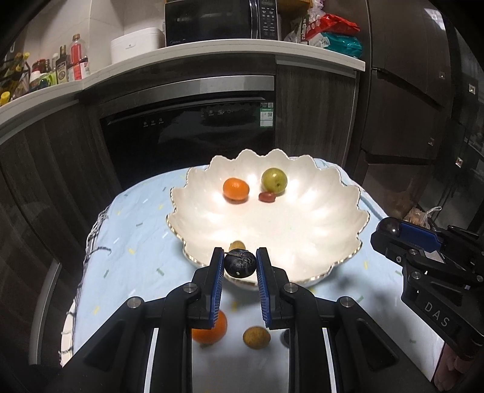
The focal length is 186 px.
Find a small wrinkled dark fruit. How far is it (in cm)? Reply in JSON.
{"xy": [240, 263], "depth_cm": 11.3}
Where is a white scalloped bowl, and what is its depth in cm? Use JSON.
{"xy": [318, 238], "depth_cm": 25.6}
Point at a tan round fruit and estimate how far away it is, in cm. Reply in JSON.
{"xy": [256, 336], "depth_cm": 14.8}
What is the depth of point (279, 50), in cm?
38.2
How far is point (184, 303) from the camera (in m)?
0.07
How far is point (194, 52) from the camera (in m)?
0.36
